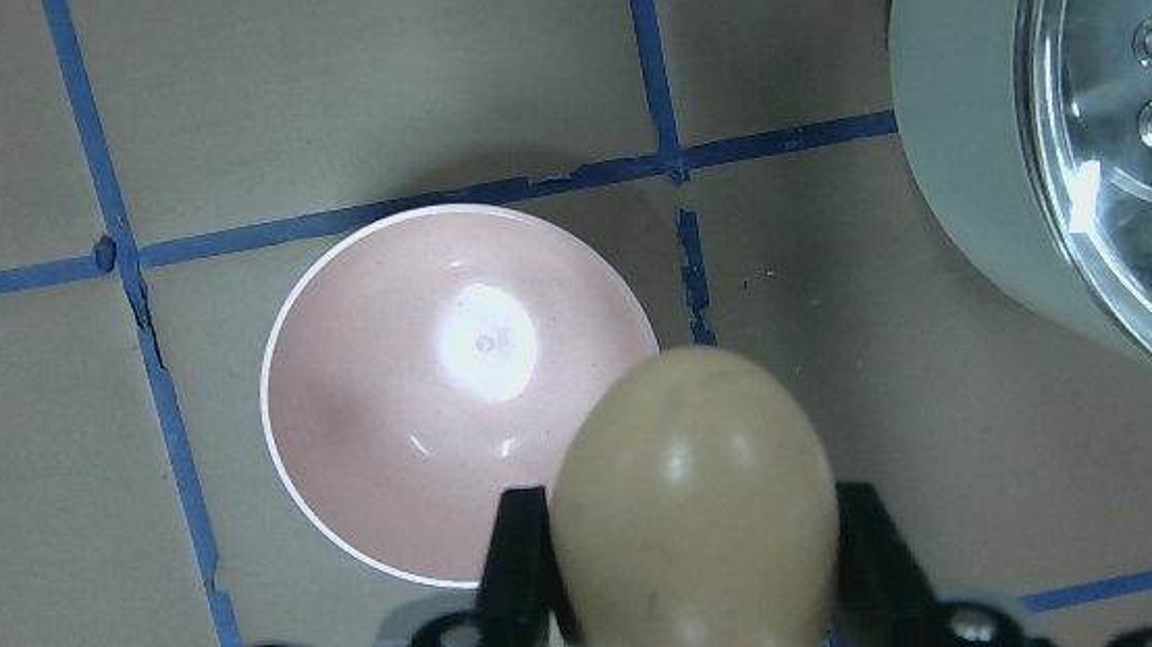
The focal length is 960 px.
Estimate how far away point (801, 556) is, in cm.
13.9
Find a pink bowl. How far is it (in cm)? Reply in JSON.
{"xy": [446, 348], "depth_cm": 41.1}
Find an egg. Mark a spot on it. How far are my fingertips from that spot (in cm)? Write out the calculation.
Where the fingertips would meet: at (685, 546), depth ≈ 16.0 cm
Egg: at (695, 525), depth ≈ 13.7 cm
Ahead = object depth − fingertip depth = 13.7 − 16.0 = -2.3 cm
Right of the fingertips ≈ 0.0 cm
Down from the fingertips ≈ -1.1 cm
Straight-line distance = √(ahead² + right² + down²) = √((-2.3)² + 0.0² + (-1.1)²) = 2.5 cm
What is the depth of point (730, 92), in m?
0.405
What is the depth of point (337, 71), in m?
0.399
